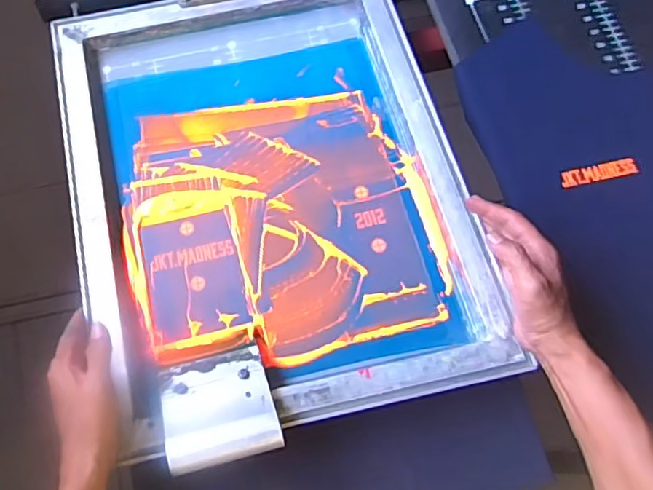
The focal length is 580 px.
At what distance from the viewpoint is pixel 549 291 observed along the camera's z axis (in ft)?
1.777

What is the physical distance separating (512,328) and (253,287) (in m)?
0.254

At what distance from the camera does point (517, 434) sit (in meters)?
0.642

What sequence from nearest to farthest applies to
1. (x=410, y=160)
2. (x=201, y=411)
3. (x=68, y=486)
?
(x=68, y=486) < (x=201, y=411) < (x=410, y=160)

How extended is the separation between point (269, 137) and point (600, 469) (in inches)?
17.29

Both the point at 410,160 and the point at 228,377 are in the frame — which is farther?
the point at 410,160

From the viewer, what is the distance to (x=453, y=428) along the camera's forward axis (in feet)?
2.239

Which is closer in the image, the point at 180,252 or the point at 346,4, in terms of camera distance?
the point at 180,252

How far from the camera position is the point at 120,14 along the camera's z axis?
669mm

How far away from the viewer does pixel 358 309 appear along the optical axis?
24.25 inches

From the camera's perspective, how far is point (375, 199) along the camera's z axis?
658 mm

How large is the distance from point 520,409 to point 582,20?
49.1 centimetres

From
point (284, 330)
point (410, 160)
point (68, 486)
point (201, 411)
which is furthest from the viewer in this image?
point (410, 160)

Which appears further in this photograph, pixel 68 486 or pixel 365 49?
pixel 365 49

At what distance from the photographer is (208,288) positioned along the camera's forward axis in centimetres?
60.6

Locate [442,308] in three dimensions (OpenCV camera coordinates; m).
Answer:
(0.115, 0.063, 0.628)

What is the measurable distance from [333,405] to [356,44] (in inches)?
16.95

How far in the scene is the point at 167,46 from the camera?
694 mm

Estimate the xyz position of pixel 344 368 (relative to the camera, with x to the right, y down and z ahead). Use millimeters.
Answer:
(15, 117, 582)

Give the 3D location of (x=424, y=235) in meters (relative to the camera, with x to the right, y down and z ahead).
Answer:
(0.101, -0.012, 0.653)

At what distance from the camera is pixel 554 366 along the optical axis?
55.2 centimetres

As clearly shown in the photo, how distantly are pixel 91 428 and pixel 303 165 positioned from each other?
352 mm

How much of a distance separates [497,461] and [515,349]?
5.39 inches
